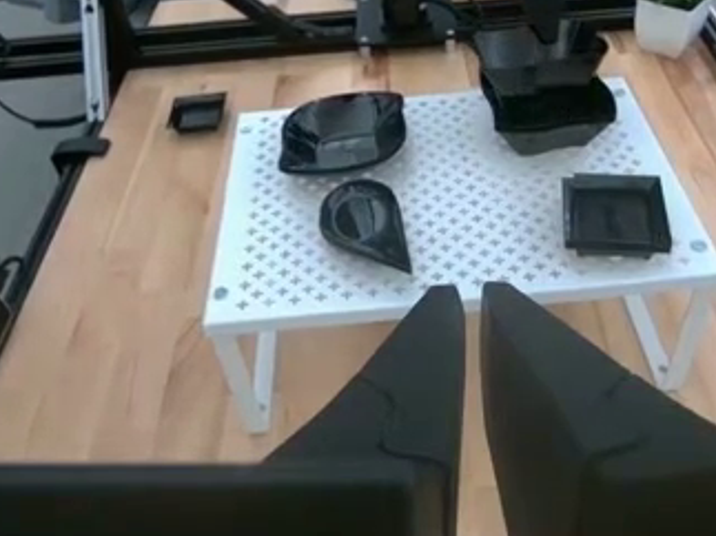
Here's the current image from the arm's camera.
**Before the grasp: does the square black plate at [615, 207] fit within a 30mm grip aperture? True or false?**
False.

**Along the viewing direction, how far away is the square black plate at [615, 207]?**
18.0in.

